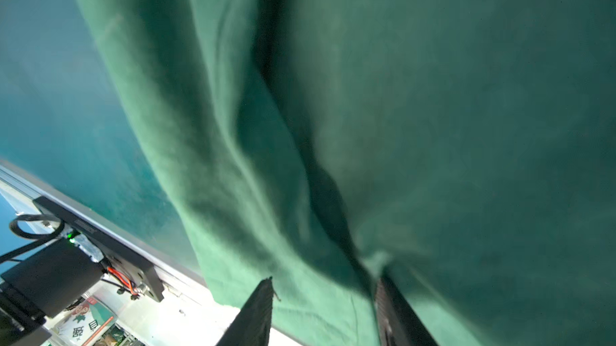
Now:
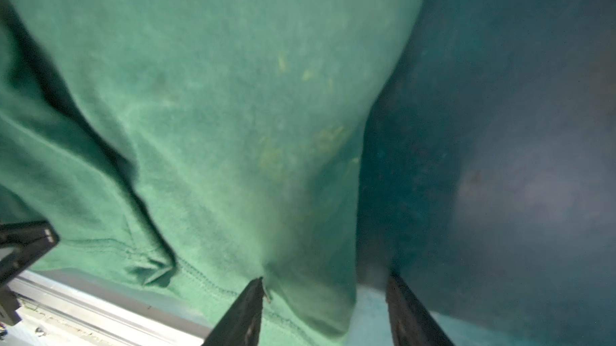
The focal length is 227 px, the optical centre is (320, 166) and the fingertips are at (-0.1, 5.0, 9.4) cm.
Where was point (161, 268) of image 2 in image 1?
out of view
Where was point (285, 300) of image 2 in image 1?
out of view
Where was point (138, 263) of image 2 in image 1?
out of view
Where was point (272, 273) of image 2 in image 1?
out of view
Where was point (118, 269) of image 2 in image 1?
[324, 345]
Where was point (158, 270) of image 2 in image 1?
out of view
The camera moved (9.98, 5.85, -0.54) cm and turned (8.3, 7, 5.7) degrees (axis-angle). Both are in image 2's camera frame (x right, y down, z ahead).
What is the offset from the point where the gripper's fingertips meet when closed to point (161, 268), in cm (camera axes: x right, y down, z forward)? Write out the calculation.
Same point in image 1: out of view, so can't triangulate
Depth by eye ≈ 10.9 cm
Right of the camera ≈ -7.6 cm
Down from the camera ≈ 4.6 cm
From the fingertips = (right, down, depth) - fingertips = (-7.6, 4.6, 10.9) - (-0.1, 5.0, 9.4) = (-7.5, -0.4, 1.5) cm
Between the fingers? no
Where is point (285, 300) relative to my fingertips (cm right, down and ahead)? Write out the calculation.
Same point in image 1: out of view, so can't triangulate
Depth by eye ≈ 9.5 cm
Right of the camera ≈ -1.5 cm
Down from the camera ≈ 5.3 cm
From the fingertips = (right, down, depth) - fingertips = (-1.5, 5.3, 9.5) - (-0.1, 5.0, 9.4) = (-1.4, 0.3, 0.1) cm
Between the fingers? yes
